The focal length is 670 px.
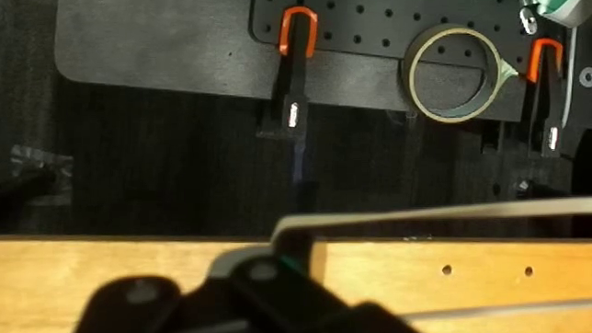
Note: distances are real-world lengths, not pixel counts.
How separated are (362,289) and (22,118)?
3.097 ft

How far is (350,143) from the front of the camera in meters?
1.426

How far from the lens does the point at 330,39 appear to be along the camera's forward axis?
22.06 inches

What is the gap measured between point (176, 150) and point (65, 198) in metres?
0.218

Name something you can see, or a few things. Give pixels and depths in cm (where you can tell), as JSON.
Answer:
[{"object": "thin beige band", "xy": [513, 208]}, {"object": "tape roll", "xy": [424, 88], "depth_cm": 57.4}]

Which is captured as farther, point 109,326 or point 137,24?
point 137,24

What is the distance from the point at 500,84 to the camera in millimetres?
567

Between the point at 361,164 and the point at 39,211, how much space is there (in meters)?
0.628

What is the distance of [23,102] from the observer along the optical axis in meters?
1.318

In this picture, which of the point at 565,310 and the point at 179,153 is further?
the point at 179,153

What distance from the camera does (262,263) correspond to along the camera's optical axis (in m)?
0.119

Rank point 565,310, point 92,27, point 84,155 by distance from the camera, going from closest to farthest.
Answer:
point 92,27 → point 565,310 → point 84,155

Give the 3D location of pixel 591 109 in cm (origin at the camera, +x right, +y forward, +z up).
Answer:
(27.4, 59.8, 5.3)

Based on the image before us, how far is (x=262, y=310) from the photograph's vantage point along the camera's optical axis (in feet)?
0.355

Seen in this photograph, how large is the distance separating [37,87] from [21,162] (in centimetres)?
14.1

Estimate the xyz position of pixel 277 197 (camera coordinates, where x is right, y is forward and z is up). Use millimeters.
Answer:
(-36, 1418, -62)

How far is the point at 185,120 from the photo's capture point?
53.94 inches

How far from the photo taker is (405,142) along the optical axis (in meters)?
1.440
